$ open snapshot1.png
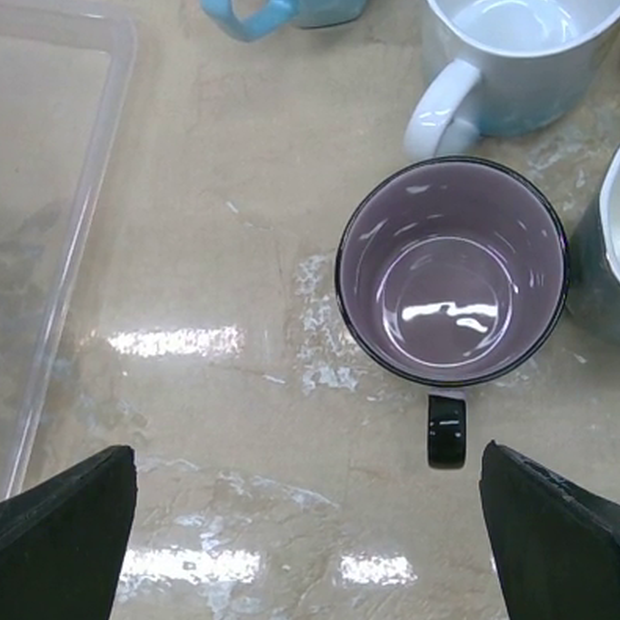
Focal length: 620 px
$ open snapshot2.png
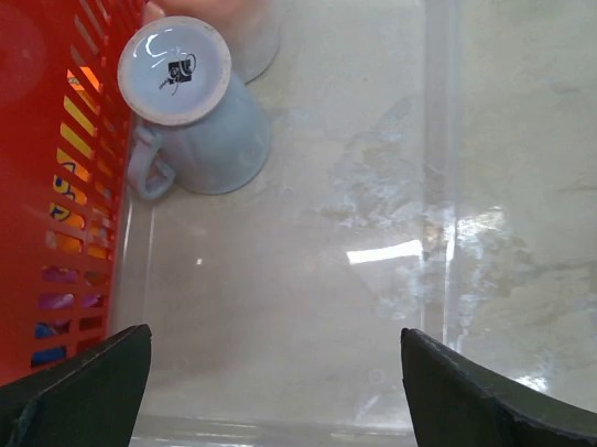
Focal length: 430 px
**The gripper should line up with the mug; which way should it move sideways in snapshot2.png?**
left

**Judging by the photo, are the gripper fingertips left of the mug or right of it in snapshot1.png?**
left

